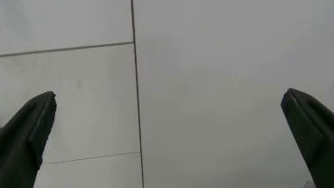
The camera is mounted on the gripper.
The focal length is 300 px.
(1) The point at (165, 94) is how far from the camera? Answer in centimetres. Return JSON.
Solution: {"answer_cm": 45.9}
(2) Which sits closer to the camera, the point at (71, 34) or the point at (205, 125), in this frame? Return JSON.
Solution: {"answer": "point at (71, 34)"}
(3) How far is the point at (75, 74) from me, looking through this camera? Answer in centimetres. Return JSON.
Solution: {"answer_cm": 40.9}
(4) The point at (140, 24): less than 20 cm from camera? Return JSON.
Solution: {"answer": false}
(5) What's the depth of the point at (127, 45) in this frame? Answer in centimetres. Return JSON.
Solution: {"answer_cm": 40.0}
(6) How far back from the lens is the point at (18, 74)? Answer in centimetres. Return JSON.
Solution: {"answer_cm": 39.5}
